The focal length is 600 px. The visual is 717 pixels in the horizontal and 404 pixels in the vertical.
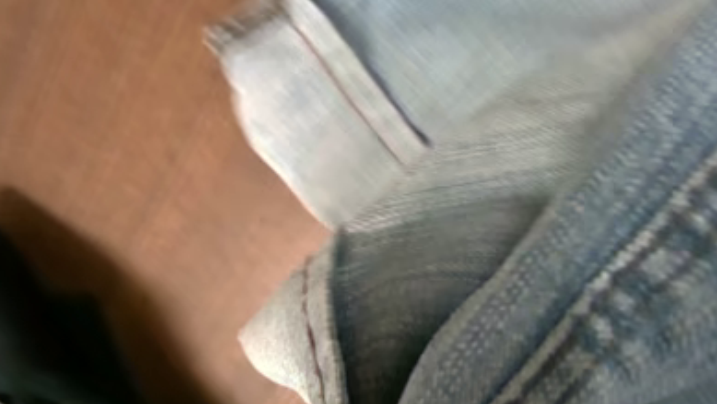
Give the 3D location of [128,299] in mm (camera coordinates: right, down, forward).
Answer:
(-78, 33, 205)

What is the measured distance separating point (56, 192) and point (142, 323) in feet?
0.185

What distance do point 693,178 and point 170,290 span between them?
15.3 centimetres

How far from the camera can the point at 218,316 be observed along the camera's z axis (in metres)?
0.187

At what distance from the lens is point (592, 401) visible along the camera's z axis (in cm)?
13.3

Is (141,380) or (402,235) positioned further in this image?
(141,380)

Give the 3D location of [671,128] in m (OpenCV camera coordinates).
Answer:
(0.064, -0.015, 0.120)

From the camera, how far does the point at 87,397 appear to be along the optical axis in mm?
175

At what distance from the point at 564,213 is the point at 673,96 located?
3.3 cm

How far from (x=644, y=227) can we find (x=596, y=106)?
2.8cm

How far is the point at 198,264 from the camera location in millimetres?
187

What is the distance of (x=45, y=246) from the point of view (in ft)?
0.726

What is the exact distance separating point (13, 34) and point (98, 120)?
0.156 ft

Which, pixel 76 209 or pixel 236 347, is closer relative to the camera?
pixel 236 347

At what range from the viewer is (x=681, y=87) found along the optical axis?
0.385ft

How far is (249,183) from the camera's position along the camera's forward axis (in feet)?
0.569

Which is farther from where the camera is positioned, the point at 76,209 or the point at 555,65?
the point at 76,209

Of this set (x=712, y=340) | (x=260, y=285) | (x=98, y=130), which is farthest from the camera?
(x=98, y=130)

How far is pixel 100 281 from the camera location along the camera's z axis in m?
0.210

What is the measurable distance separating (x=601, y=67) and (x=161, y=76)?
0.124 m

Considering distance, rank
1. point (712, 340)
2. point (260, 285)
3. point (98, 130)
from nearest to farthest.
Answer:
1. point (712, 340)
2. point (260, 285)
3. point (98, 130)

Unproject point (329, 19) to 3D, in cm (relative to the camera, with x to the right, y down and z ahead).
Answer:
(-0.7, -4.6, 15.3)

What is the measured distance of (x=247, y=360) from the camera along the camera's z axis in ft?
0.603
